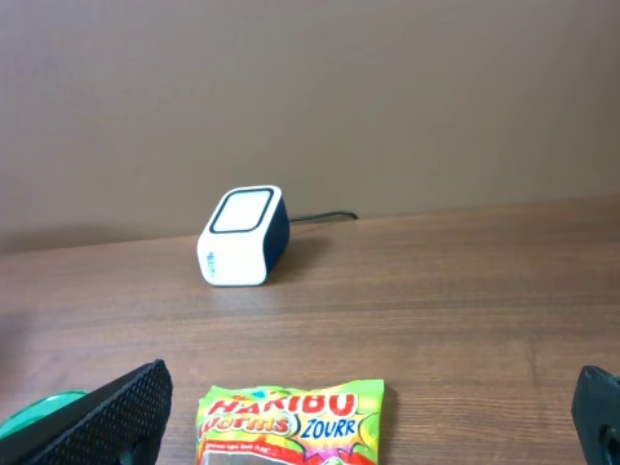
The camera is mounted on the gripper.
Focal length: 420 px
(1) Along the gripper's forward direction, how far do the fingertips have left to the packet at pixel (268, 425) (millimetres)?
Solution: 126 mm
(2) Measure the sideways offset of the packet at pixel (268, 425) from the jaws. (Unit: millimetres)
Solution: left 70 mm
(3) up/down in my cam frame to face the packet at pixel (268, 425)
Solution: down
